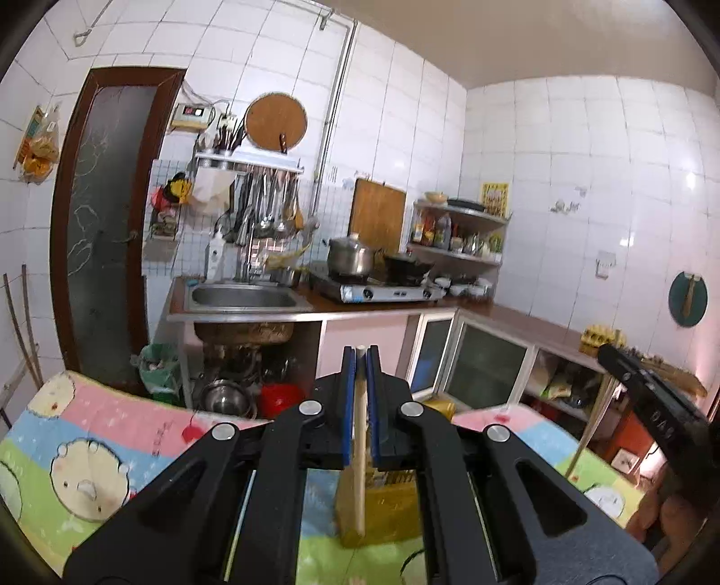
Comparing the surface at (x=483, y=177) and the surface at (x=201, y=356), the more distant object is the surface at (x=483, y=177).
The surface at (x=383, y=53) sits 1.53 meters from the camera.
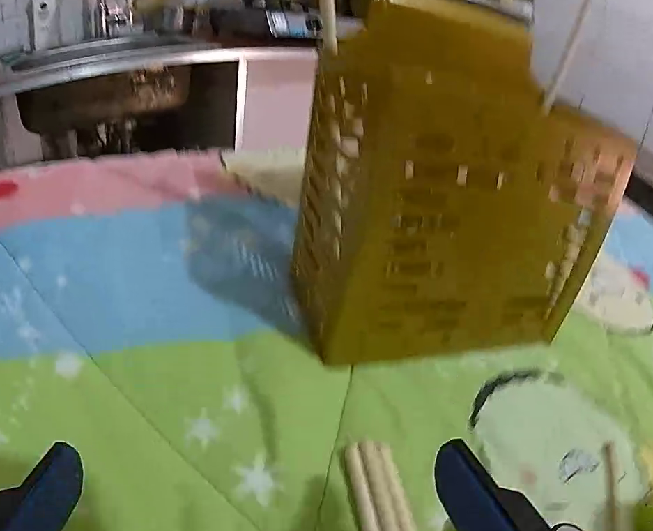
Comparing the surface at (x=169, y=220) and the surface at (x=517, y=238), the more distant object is the surface at (x=169, y=220).
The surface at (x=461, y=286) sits 0.19 meters from the camera.
